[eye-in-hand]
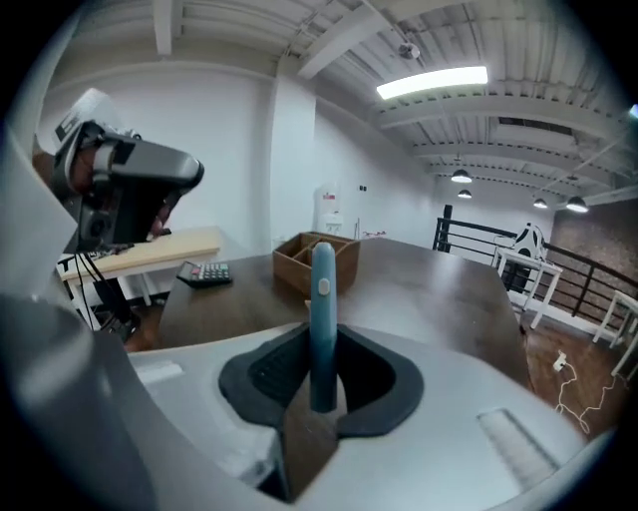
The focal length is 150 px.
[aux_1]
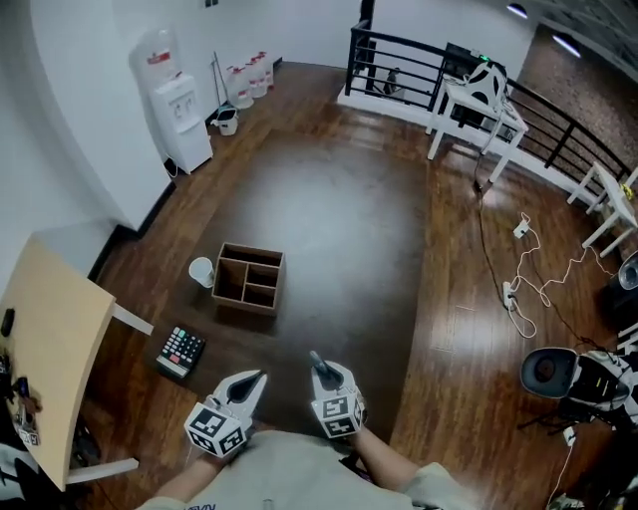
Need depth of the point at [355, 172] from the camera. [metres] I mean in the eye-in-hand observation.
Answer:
~2.31 m.
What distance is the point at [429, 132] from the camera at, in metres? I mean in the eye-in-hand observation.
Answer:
~2.32 m.
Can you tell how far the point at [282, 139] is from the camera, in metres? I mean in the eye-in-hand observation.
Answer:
~1.31 m.
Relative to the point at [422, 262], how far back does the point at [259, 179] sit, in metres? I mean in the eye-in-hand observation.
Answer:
~0.94 m.
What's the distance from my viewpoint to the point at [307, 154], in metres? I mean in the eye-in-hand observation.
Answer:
~1.52 m.
